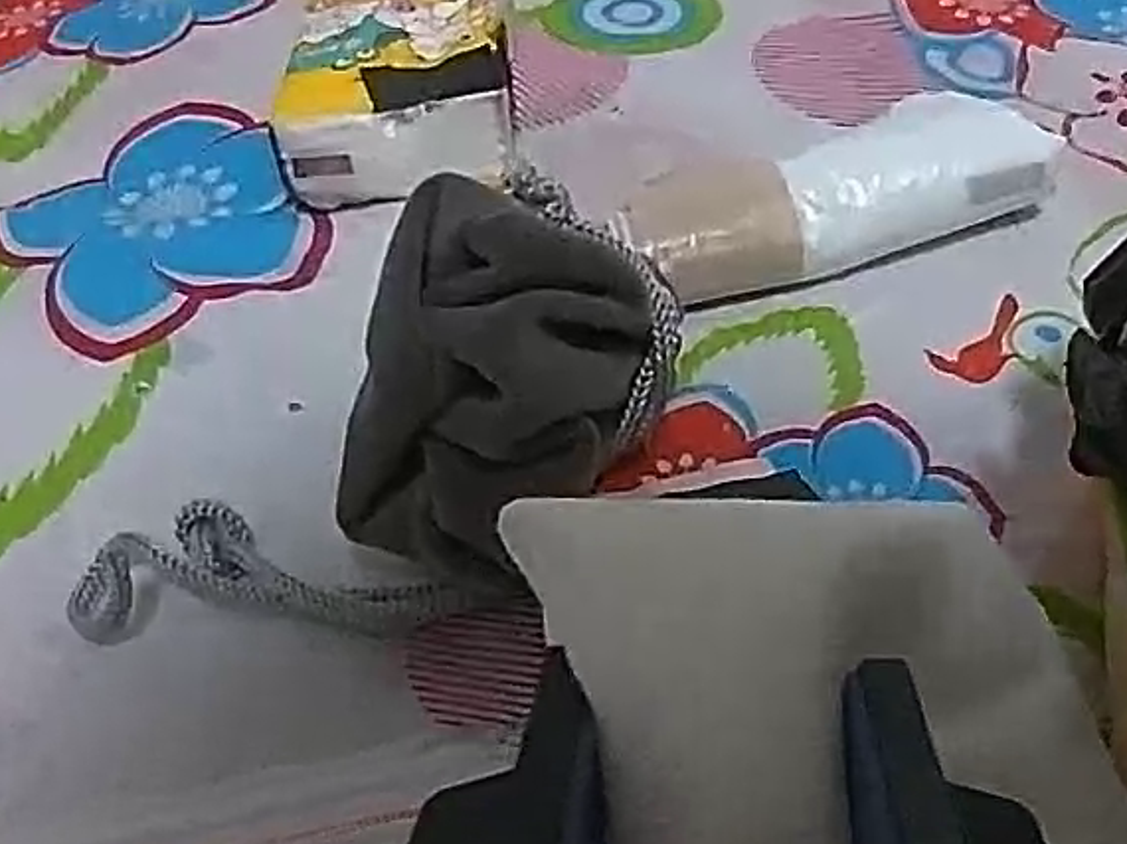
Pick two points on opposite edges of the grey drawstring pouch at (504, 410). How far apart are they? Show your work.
True span ≈ 5.5 cm
Endpoints: (461, 578), (562, 190)
Span in the image = √((562 − 461)² + (578 − 190)²) = 401 px
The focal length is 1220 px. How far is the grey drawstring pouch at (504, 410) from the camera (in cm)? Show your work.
Distance = focal length × true span ÷ span in the image = 1220 × 5.5 ÷ 401 = 16.7 cm
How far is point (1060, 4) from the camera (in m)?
0.341
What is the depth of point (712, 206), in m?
0.227
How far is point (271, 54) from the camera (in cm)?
30.8
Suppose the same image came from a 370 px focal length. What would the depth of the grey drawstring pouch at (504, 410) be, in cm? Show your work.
Distance = focal length × true span ÷ span in the image = 370 × 5.5 ÷ 401 = 5.1 cm
